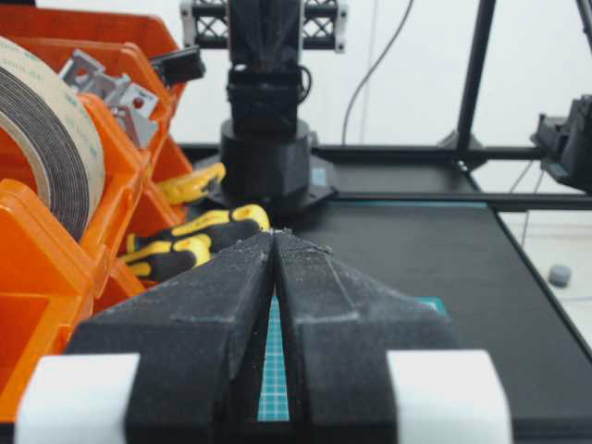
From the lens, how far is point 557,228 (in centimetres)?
307.0

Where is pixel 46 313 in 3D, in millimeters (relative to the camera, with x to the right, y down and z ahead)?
(-91, 36, 224)

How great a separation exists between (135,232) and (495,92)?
81.01 inches

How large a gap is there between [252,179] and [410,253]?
25.4 centimetres

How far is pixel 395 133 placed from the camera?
2.33 m

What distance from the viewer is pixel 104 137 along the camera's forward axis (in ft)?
1.06

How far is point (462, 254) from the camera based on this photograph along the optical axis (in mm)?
767

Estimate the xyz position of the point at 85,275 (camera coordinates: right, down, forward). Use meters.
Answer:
(-0.082, 0.023, 0.242)

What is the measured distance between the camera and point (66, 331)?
219 mm

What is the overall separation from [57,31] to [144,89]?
0.18 m

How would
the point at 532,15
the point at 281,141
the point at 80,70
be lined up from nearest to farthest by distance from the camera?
the point at 80,70, the point at 281,141, the point at 532,15

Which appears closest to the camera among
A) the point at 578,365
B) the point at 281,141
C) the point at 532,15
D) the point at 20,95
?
the point at 20,95

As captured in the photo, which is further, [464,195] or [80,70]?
[464,195]

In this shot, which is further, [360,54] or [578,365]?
[360,54]

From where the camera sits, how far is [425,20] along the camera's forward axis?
2.13 metres

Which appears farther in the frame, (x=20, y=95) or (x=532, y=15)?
(x=532, y=15)

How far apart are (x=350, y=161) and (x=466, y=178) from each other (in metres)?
0.21

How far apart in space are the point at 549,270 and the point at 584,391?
2440 mm

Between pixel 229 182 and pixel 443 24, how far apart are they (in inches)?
61.65

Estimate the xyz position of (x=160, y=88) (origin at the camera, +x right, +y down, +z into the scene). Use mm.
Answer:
(-91, -95, 431)

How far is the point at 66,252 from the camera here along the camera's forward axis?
0.24 metres

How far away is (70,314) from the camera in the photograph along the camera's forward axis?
0.735ft

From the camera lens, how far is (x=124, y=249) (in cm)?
42.5
